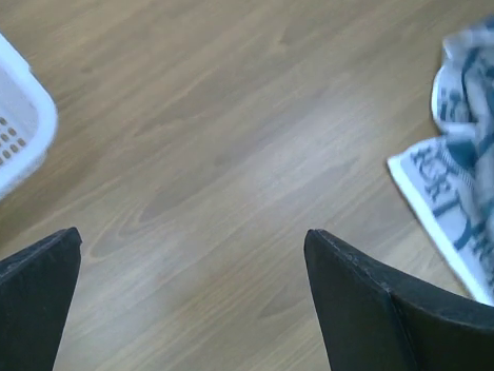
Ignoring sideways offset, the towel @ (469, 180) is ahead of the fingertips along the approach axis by twenty centimetres.
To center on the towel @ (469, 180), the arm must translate right.
